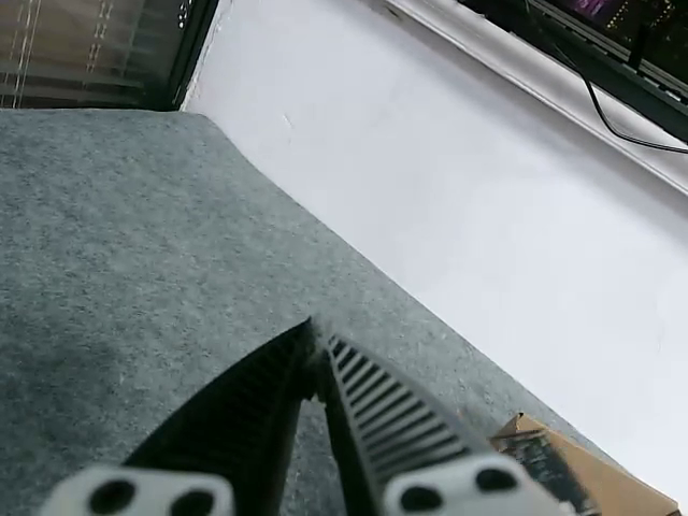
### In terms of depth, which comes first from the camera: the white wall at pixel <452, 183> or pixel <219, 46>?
the white wall at pixel <452, 183>

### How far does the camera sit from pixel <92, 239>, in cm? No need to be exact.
around 38 cm

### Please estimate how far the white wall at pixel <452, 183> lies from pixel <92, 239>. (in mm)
around 333 mm

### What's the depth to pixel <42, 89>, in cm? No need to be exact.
around 51 cm

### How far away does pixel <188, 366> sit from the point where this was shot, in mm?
around 329 mm

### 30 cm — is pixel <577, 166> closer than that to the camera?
no

